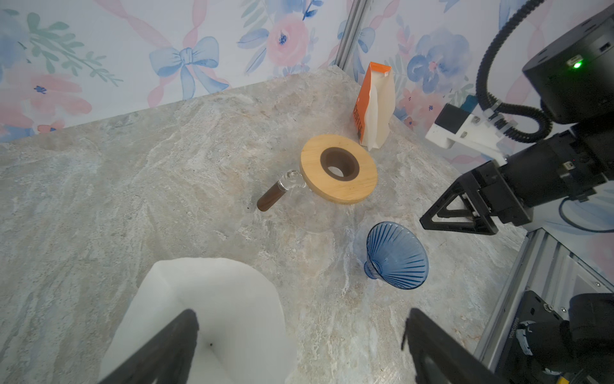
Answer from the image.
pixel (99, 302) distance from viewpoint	0.273 meters
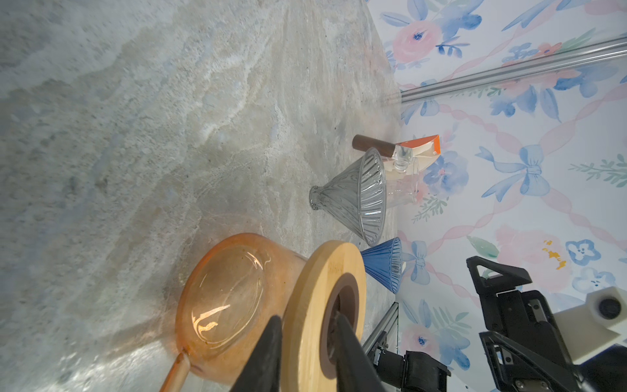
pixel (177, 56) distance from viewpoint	0.152 meters
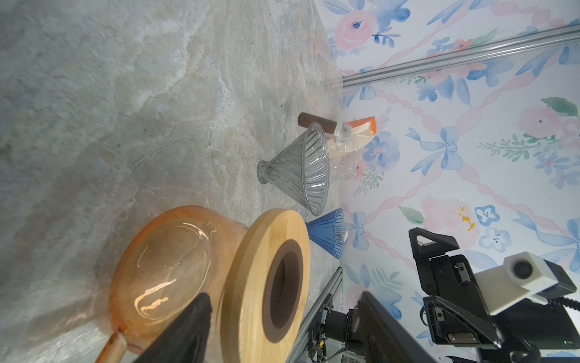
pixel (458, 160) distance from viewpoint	0.698 meters
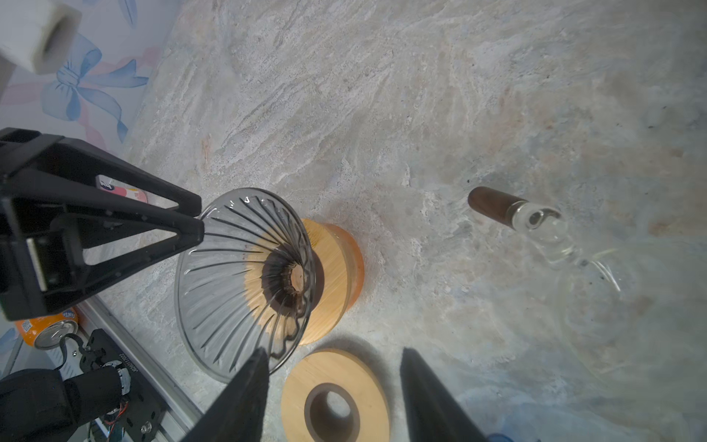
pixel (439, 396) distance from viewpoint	0.065 meters
